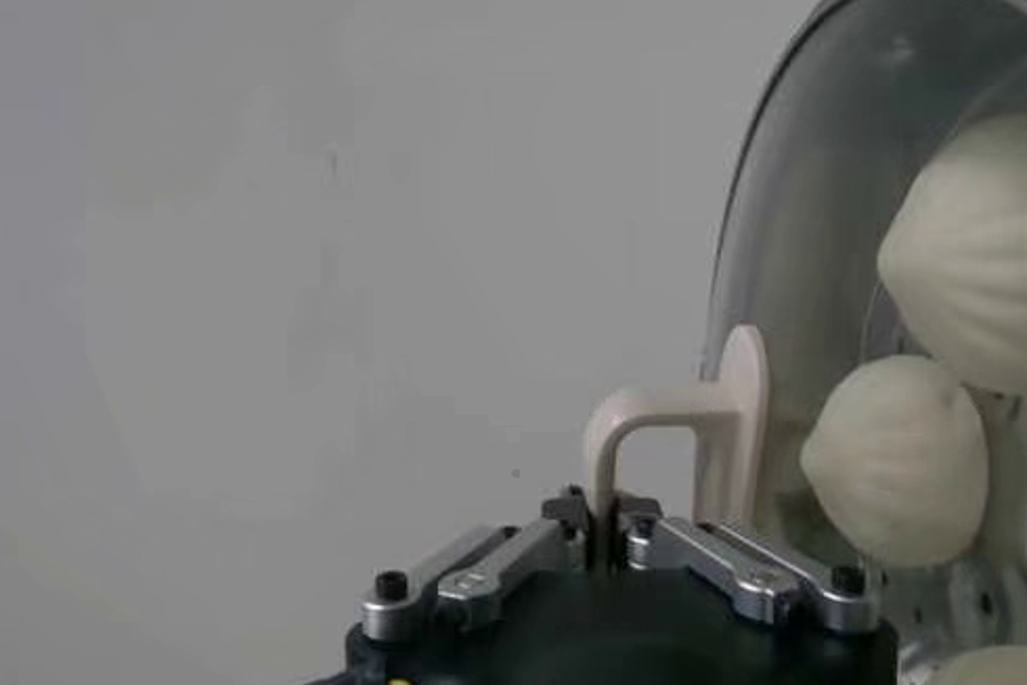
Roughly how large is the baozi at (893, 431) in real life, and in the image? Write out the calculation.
True size: about 7.4 cm
Edge pixels: (893, 357), (893, 564)
Size in the image = 564 - 357 = 207 px
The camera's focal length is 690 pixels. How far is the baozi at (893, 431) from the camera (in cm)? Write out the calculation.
Depth = focal length * true size / size in the image = 690 * 7.4 / 207 = 24.7 cm
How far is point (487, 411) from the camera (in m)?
0.511
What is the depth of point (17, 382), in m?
0.518
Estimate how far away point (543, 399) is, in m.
0.510
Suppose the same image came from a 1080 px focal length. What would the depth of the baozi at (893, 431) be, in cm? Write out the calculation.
Depth = focal length * true size / size in the image = 1080 * 7.4 / 207 = 38.6 cm
